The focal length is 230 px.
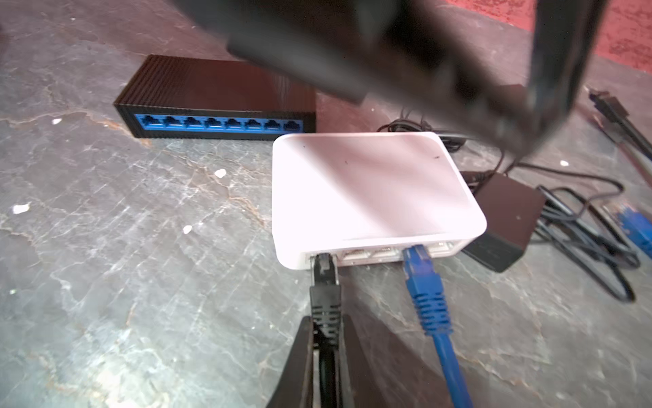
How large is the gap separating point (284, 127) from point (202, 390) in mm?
152

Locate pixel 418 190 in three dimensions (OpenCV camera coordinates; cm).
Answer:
(5.0, -0.4, 11.9)

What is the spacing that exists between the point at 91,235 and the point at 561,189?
1.080ft

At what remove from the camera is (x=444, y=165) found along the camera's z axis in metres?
0.130

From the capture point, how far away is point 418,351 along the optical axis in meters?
0.115

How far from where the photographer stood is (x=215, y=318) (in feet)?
0.380

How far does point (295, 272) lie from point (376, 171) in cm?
7.0

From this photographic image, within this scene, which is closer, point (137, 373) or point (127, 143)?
point (137, 373)

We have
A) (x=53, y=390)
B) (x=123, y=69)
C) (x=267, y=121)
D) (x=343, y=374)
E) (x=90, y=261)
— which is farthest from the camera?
(x=123, y=69)

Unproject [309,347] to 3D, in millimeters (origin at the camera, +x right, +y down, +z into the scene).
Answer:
(-4, 46, 75)

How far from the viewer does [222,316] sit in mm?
117

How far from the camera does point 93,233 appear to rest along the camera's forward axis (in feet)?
0.442

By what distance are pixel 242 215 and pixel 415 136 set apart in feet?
0.391

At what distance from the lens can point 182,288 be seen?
0.402ft

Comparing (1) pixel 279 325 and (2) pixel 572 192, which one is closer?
(1) pixel 279 325

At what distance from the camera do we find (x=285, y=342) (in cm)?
11.3

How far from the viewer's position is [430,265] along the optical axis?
0.334 ft

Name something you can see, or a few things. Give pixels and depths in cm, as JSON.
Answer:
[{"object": "black plug", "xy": [324, 279], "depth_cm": 9.6}, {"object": "black switch", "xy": [215, 102], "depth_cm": 16.7}]
